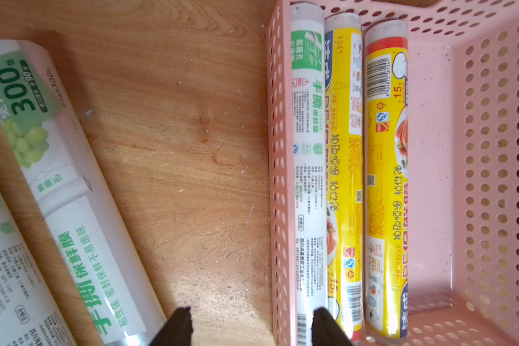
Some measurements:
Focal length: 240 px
From the wrist cam's point of view, where is the shallow pink perforated plastic basket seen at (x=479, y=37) relative to the gripper's aim, horizontally and vertically? 10.1 in right; 4.0 in up
How far does the hand need to go straight ahead to be even with the shallow pink perforated plastic basket? 9.6 in
